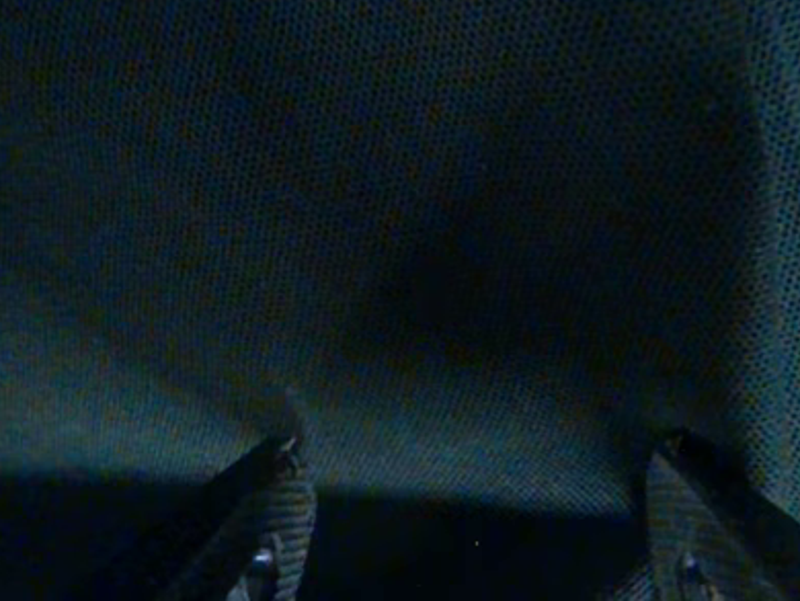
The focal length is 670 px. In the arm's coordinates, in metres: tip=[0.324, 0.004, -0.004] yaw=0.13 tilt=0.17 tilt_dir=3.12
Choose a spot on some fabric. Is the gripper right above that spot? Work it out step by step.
Fabric: pixel (380, 152)
Where the gripper would land: (482, 442)
Offset right in the picture: about -0.013 m
Offset up in the picture: about 0.044 m
Picture right, in the arm's axes = (cos(yaw), sin(yaw)) = (cos(0.13), sin(0.13)) = (0.992, 0.130)
Picture up, in the arm's axes = (-sin(yaw), cos(yaw)) = (-0.130, 0.992)
Move = offset right * picture right + offset up * picture up = -0.013 * (0.992, 0.130) + 0.044 * (-0.130, 0.992) = (-0.019, 0.042) m
New position = tip + move = (0.324, 0.004) + (-0.019, 0.042) = (0.305, 0.046) m
Length of the move = sqrt((-0.019)^2 + 0.042^2) = 0.046 m
Lined up (within 0.02 m)? 0.046 >= 0.02, so no
